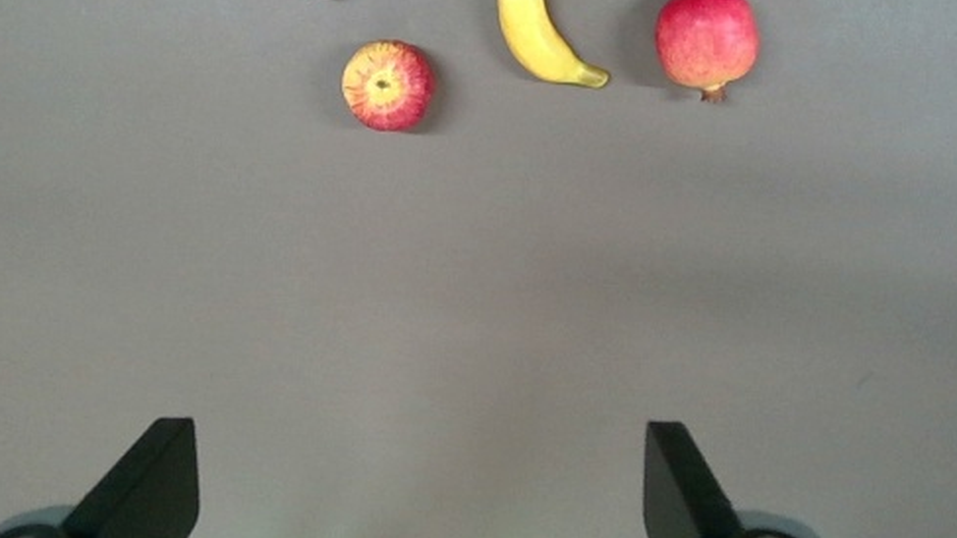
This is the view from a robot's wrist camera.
the apple at (390, 81) width estimate	7 cm.
lens-to-apple at (390, 81) distance	58 cm.
the pomegranate distance from lens	55 cm.
